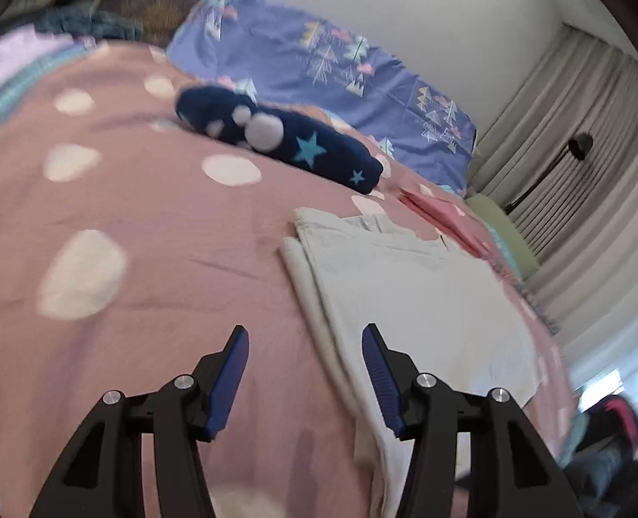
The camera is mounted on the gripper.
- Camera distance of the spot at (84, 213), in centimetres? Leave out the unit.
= 14.2
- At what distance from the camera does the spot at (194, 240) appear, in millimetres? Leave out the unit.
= 179
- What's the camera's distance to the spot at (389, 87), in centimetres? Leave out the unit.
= 92.5
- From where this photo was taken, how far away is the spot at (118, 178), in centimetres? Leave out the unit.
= 18.5
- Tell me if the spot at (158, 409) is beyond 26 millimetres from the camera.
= yes
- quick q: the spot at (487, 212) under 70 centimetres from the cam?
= no
